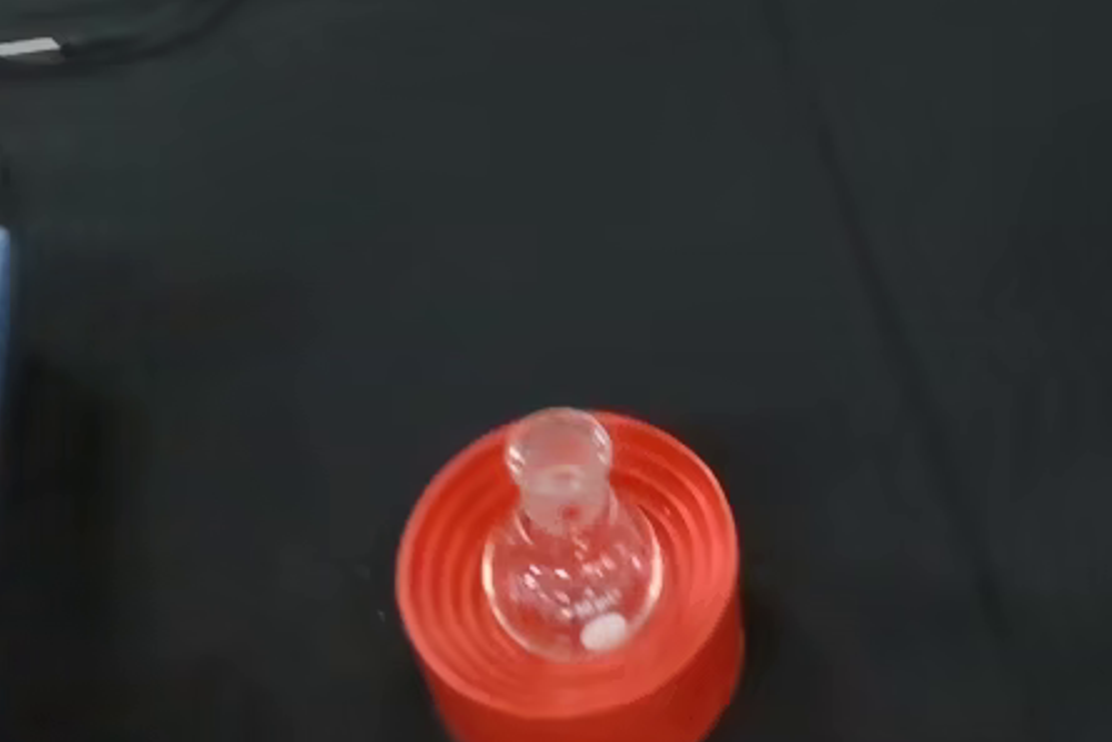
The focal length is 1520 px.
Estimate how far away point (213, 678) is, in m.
0.455
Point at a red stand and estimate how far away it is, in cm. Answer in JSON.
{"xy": [585, 723], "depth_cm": 39.2}
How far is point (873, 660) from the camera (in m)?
0.446
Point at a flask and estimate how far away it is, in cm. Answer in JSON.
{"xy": [565, 555], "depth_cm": 40.6}
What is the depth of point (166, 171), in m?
0.610
